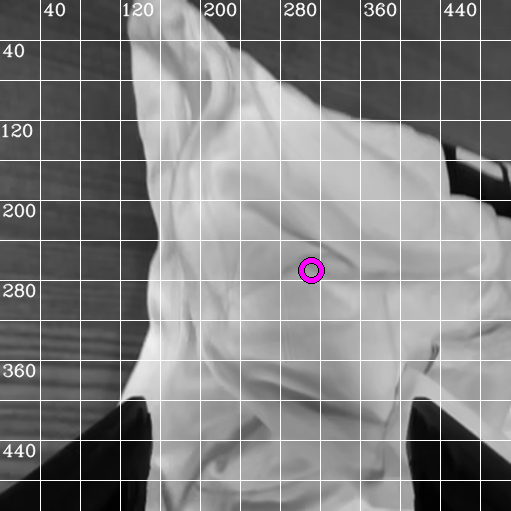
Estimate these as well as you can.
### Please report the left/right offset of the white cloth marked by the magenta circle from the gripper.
0.013 meters right to line up with the white cloth marked by the magenta circle.

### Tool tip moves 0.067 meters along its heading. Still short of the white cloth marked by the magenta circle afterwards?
yes

